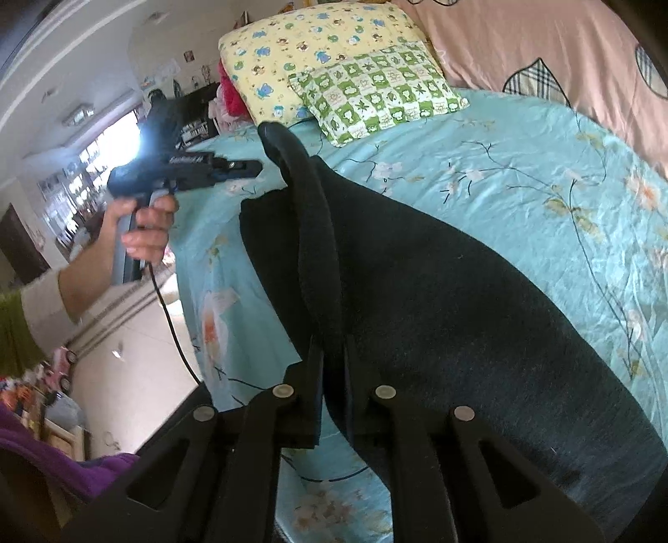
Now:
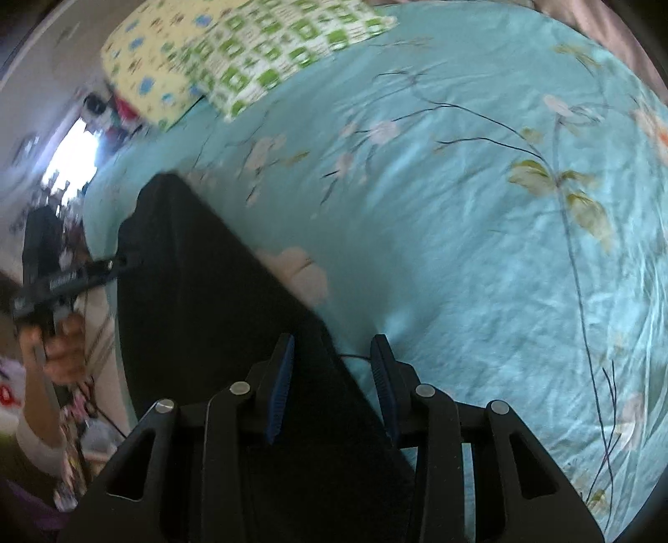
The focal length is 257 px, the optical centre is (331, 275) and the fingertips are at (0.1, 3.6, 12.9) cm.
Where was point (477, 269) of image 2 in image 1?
[534, 241]
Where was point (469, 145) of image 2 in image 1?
[523, 189]
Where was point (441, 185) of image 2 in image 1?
[511, 204]
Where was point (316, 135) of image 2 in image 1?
[428, 169]
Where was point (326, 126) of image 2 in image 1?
[434, 165]
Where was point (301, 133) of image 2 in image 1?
[415, 166]
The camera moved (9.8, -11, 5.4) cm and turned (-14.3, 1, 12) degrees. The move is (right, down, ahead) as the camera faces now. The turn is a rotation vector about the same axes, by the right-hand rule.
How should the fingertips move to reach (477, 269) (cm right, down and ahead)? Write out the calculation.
Match in image 1: (534, 241)
Lens distortion: too large to triangulate
Depth by eye: about 11.3 cm
Right of the camera: about 7.2 cm
Down from the camera: about -0.3 cm
Offset = (right, down, depth) - fingertips = (7.2, -0.3, 11.3) - (0.1, 3.6, 12.9) = (7.1, -3.9, -1.6) cm
Between the fingers? no
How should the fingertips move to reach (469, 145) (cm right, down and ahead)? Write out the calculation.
Match in image 1: (523, 189)
Lens distortion: too large to triangulate
Depth by eye: about 13.9 cm
Right of the camera: about 9.3 cm
Down from the camera: about -8.7 cm
Offset = (right, down, depth) - fingertips = (9.3, -8.7, 13.9) - (0.1, 3.6, 12.9) = (9.2, -12.3, 1.0) cm
Between the fingers? no
